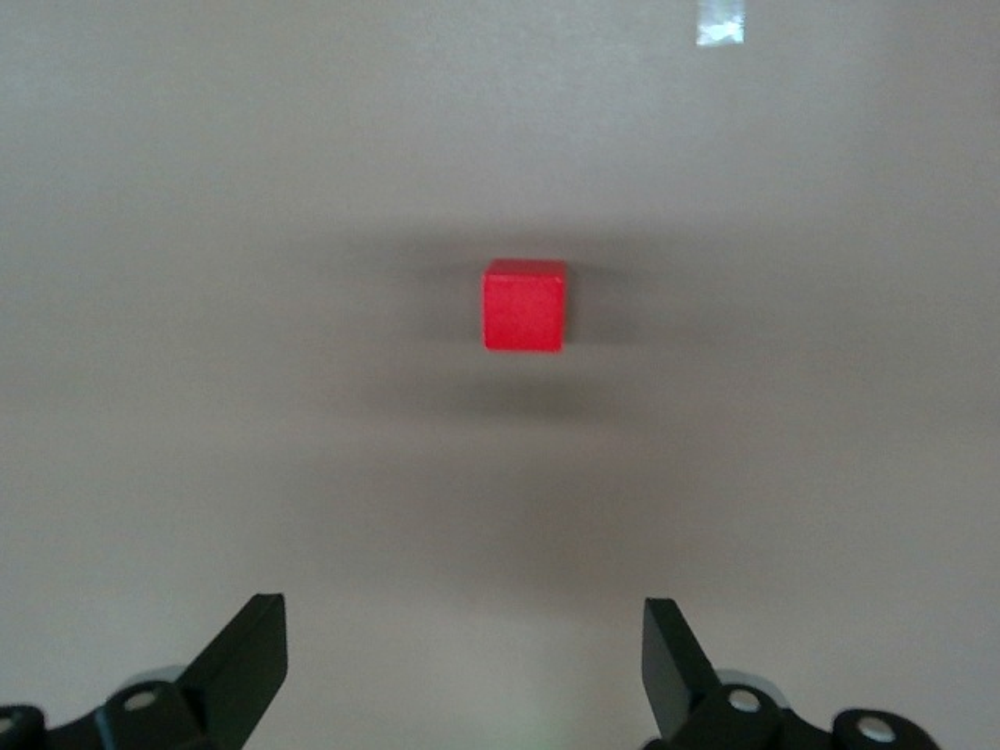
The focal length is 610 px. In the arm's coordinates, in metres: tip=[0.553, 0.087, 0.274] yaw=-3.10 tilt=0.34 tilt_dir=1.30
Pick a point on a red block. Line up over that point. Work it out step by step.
Red block: at (522, 289)
Where the gripper would land: (527, 334)
Offset right in the picture ≈ -0.003 m
Offset up in the picture ≈ 0.028 m
Picture right, in the arm's axes = (cos(yaw), sin(yaw)) = (cos(-3.10), sin(-3.10)) = (-0.999, -0.042)
Picture up, in the arm's axes = (-sin(yaw), cos(yaw)) = (0.042, -0.999)
Move = offset right × picture right + offset up × picture up = -0.003 × (-0.999, -0.042) + 0.028 × (0.042, -0.999) = (0.004, -0.028) m
Goal = tip + move = (0.553, 0.087) + (0.004, -0.028) = (0.557, 0.059) m
Length of the move = √(0.004² + (-0.028)²) = 0.028 m
Lined up to begin with (within 0.02 m)? 0.028 ≥ 0.02, so no
